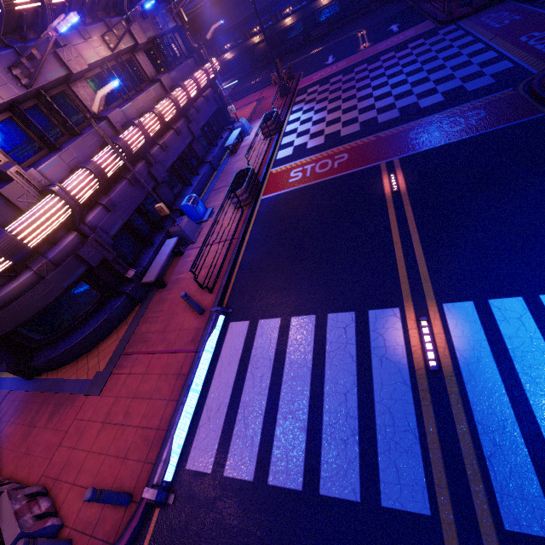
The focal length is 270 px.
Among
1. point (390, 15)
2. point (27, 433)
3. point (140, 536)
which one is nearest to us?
point (140, 536)

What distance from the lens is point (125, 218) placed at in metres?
11.2

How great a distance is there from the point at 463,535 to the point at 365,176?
1018cm

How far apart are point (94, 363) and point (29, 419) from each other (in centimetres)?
260

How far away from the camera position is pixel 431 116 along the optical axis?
11617mm

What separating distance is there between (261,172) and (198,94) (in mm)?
7185

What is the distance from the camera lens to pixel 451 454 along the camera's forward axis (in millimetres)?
4492

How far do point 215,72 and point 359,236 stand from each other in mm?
16158

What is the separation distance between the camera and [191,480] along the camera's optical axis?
233 inches

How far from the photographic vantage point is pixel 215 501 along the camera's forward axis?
215 inches

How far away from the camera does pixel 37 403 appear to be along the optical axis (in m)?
9.60

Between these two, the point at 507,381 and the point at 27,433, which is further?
the point at 27,433

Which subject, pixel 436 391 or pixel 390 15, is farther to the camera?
pixel 390 15

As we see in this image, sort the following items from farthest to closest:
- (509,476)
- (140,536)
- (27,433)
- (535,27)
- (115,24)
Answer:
(535,27) > (115,24) > (27,433) > (140,536) > (509,476)

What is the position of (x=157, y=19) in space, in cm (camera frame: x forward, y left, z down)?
(1468, 617, -1365)

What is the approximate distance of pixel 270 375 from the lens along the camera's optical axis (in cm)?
679

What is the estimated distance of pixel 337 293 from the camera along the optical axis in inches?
298

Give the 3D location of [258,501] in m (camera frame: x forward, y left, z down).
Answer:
(5.16, 0.27, 4.35)

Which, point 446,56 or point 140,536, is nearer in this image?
point 140,536

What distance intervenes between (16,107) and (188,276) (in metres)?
7.64

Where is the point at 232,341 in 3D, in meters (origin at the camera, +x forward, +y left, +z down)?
(8.01, 1.19, 2.04)

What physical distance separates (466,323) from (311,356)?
3.40m

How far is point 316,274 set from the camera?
837cm
